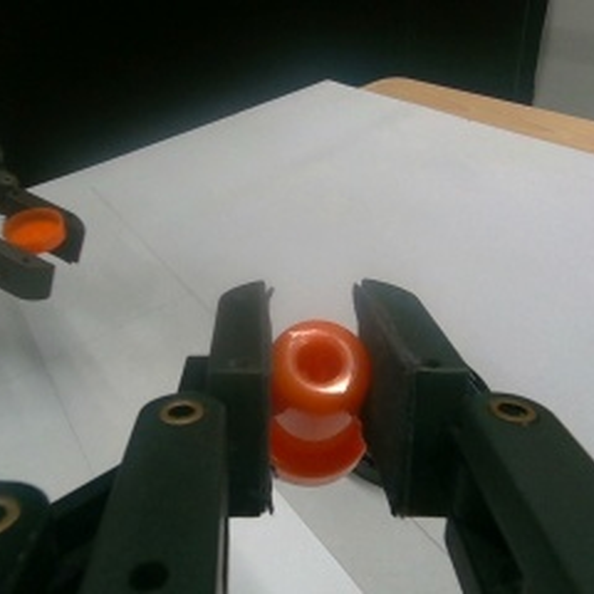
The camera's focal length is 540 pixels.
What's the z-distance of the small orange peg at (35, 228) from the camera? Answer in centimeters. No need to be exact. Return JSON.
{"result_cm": 24}
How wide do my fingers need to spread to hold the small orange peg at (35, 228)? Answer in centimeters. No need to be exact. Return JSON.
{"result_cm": 3}
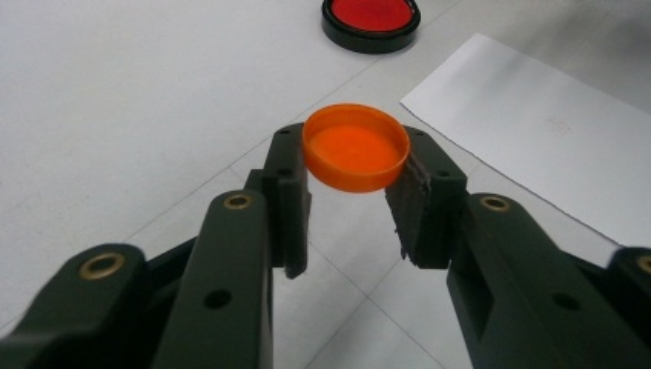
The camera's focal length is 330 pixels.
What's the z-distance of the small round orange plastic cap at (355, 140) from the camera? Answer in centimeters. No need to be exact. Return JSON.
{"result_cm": 11}
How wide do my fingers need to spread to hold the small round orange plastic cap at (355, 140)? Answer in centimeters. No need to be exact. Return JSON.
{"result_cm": 3}
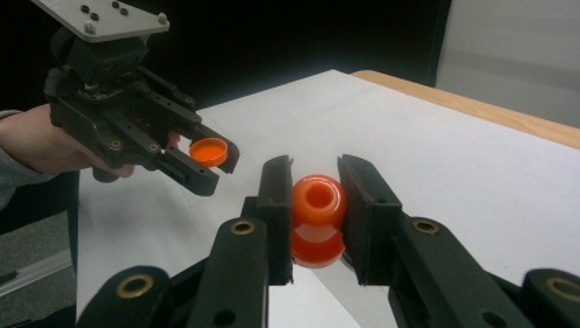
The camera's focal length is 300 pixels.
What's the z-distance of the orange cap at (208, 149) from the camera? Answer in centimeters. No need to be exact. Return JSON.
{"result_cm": 21}
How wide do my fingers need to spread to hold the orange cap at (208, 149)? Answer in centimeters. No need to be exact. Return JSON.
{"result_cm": 3}
